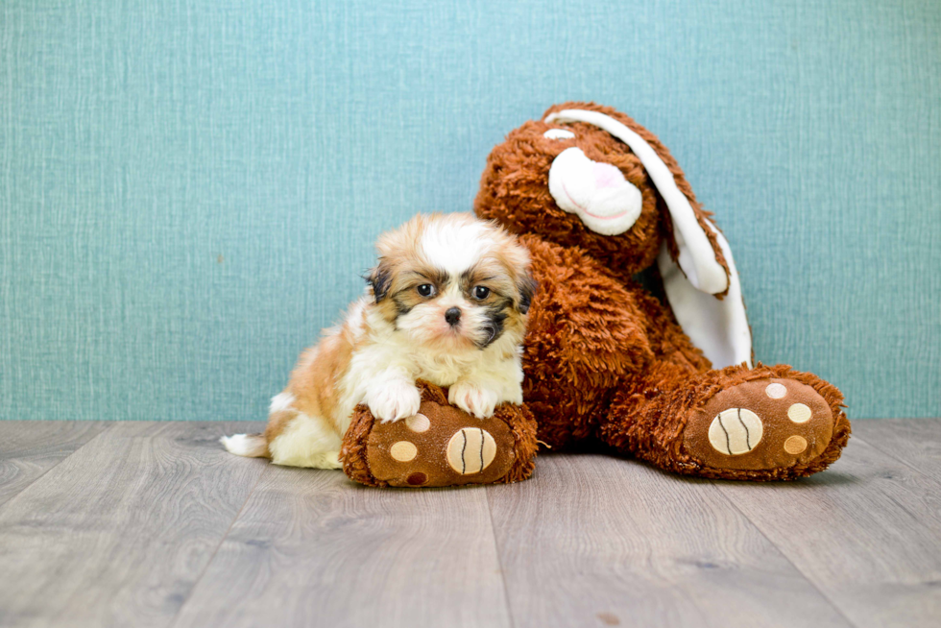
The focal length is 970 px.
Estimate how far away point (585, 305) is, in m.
0.70
